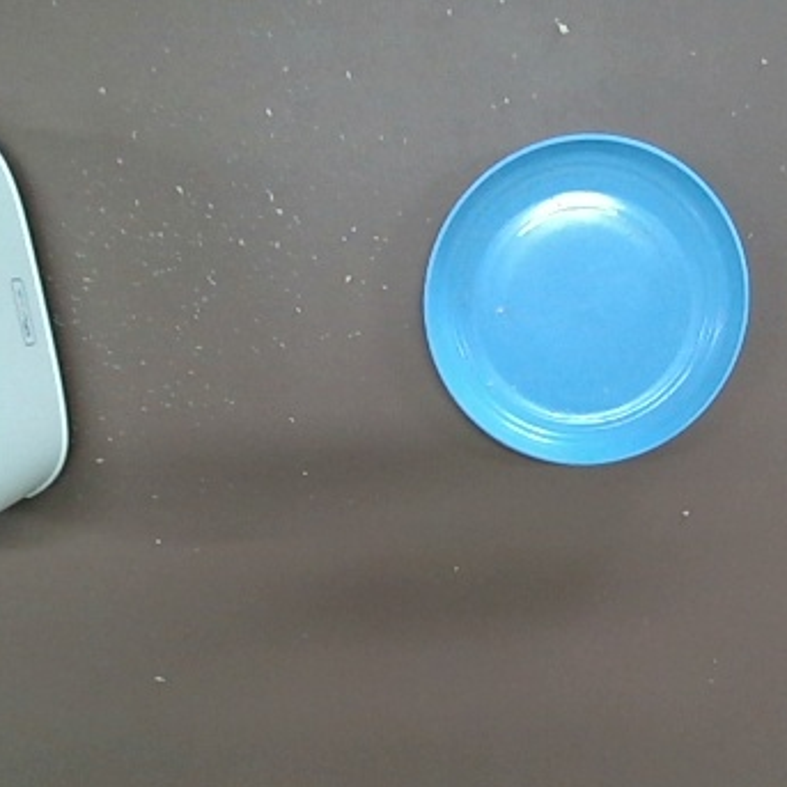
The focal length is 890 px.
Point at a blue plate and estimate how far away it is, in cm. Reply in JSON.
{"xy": [588, 269], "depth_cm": 55.0}
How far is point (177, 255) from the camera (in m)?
0.538
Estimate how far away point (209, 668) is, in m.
0.617
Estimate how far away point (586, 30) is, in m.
0.518
